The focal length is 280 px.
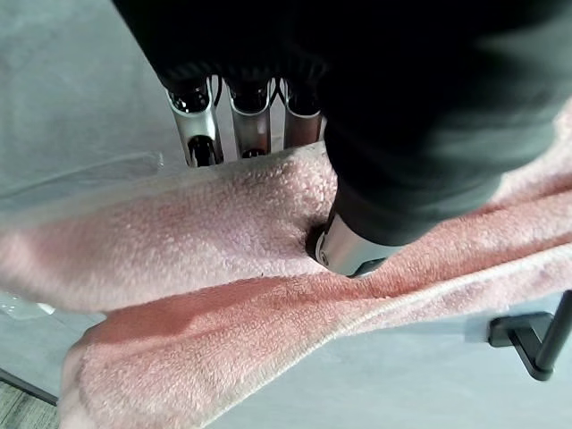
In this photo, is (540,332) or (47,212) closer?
(47,212)

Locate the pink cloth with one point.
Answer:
(223, 267)

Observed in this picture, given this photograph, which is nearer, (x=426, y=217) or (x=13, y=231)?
(x=426, y=217)

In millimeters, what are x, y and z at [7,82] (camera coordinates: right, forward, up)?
(-210, 205, 109)

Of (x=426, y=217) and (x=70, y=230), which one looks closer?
(x=426, y=217)

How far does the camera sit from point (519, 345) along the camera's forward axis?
0.316 m

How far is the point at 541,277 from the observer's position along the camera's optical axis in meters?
0.153

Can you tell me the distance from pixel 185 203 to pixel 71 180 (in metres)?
0.196

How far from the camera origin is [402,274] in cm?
14.9

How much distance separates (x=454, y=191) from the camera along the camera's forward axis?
59 millimetres

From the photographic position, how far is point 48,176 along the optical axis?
0.254 m

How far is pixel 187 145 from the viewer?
0.130 m

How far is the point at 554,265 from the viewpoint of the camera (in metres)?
0.151

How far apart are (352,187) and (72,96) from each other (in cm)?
23.9

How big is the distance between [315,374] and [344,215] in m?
0.460

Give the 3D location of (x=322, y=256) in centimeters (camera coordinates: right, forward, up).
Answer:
(1.3, 12.0, -1.2)

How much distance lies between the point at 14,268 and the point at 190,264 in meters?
0.092

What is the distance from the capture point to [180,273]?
139 millimetres
